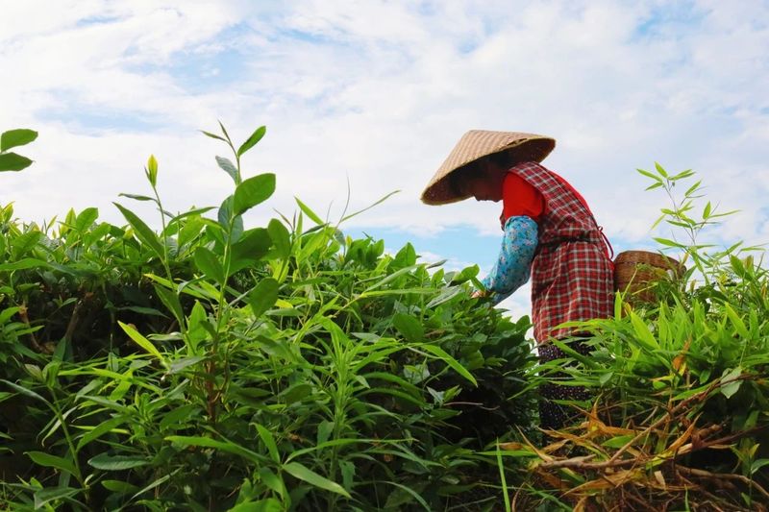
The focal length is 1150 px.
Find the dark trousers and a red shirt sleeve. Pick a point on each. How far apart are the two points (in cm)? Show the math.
Dark trousers: pixel (557, 391), depth: about 286.3 cm
Red shirt sleeve: pixel (521, 199), depth: about 371.1 cm
Gap in the image plane: about 52.0 cm
Depth gap = 371.1 - 286.3 = 84.8 cm
Distance = sqrt(gap in the image plane^2 + depth gap^2) = sqrt(52.0^2 + 84.8^2) = 99.5 cm
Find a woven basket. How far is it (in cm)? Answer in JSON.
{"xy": [643, 273], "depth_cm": 335.8}
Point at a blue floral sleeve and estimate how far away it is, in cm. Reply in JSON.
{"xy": [513, 257], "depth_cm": 357.7}
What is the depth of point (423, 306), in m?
2.35
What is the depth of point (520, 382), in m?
2.56
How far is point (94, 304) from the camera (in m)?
2.42
